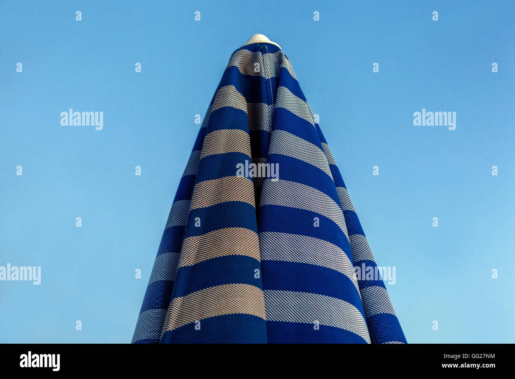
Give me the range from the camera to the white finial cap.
1016 millimeters
